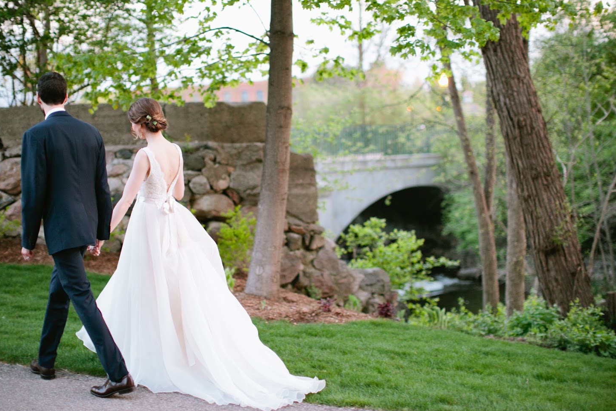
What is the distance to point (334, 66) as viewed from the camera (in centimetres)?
839

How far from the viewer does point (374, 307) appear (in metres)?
9.81

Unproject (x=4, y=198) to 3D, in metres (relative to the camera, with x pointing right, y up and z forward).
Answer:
(-4.68, 0.11, 8.75)

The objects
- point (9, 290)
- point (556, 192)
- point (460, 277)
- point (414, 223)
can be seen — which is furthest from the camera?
point (414, 223)

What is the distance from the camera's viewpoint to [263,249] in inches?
286

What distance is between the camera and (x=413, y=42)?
6446 millimetres

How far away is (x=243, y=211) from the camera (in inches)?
359

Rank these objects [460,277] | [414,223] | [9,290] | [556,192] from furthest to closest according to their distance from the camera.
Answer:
[414,223] > [460,277] > [556,192] > [9,290]

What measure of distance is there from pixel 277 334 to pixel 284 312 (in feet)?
3.53

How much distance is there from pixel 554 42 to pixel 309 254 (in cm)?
992

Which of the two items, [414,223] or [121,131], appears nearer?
[121,131]

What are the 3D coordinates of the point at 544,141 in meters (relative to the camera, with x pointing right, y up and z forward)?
(3.30, 0.89, 8.08)

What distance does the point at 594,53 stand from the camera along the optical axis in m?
14.1

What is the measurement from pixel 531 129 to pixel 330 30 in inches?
123

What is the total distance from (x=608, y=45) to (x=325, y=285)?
9.82m

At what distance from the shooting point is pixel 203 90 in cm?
842

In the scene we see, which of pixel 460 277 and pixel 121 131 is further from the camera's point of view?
pixel 460 277

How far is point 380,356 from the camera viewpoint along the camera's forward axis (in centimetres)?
514

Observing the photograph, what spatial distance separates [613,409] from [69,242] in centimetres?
382

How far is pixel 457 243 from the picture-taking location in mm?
26892

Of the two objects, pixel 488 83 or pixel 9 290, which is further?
pixel 488 83

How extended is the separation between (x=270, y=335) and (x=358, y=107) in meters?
23.1

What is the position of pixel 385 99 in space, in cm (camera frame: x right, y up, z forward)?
(348, 476, 2581)
